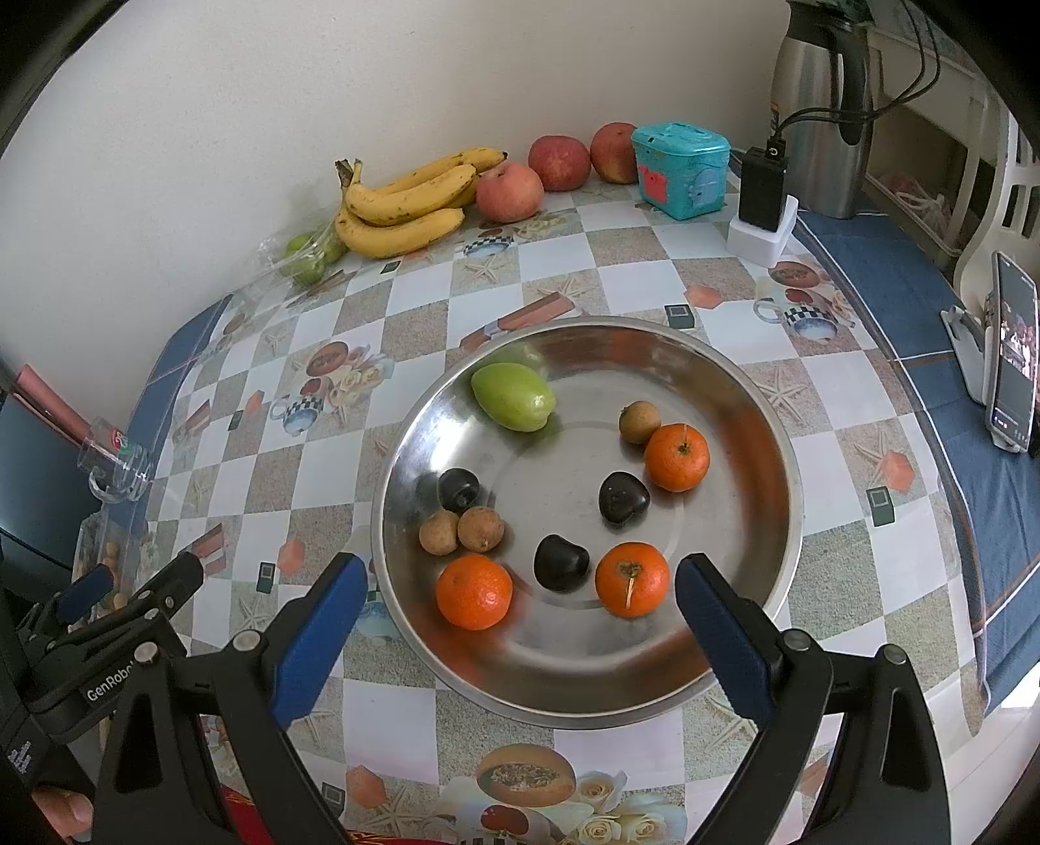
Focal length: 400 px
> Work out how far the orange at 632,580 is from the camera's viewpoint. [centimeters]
16.9 cm
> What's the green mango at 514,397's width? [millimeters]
55 mm
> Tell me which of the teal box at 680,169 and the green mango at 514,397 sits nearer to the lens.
The green mango
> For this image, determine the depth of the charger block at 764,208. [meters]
0.243 m
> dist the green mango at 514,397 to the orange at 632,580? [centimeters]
12.4 cm
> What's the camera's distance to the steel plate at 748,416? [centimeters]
19.8 cm
